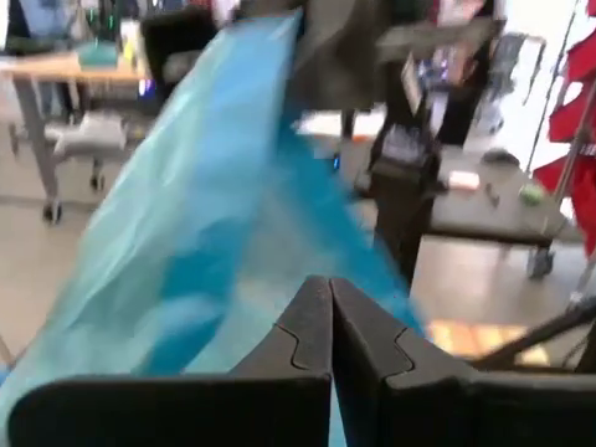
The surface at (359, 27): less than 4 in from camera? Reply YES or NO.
NO.

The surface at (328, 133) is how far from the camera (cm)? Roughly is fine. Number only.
122

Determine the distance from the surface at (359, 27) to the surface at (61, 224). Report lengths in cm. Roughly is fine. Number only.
310

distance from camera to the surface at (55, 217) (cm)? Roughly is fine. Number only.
281

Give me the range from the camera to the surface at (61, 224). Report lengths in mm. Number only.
2792

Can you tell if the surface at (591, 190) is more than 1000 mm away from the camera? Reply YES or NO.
YES.

